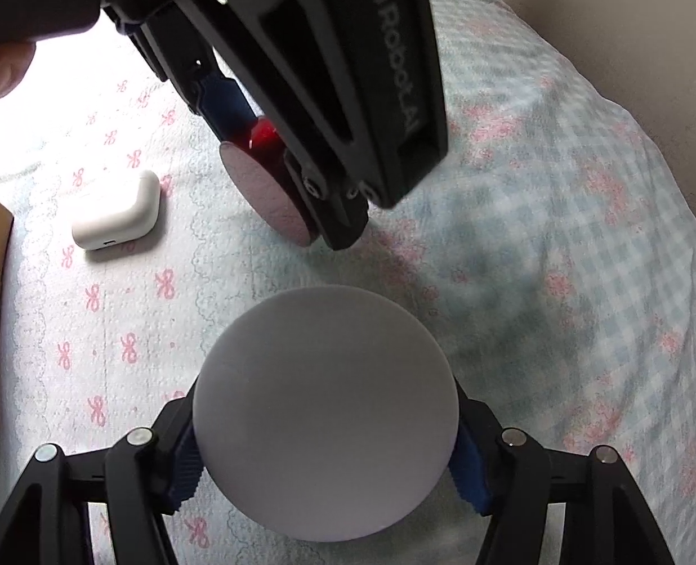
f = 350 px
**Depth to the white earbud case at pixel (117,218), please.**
15.0 centimeters

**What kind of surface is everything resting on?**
A patterned fabric cover, like bedding.

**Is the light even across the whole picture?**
No, the upper left is much brighter.

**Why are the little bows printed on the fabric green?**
They aren't green; they're pink.

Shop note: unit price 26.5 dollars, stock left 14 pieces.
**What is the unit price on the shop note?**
The unit price is 26.5 dollars.

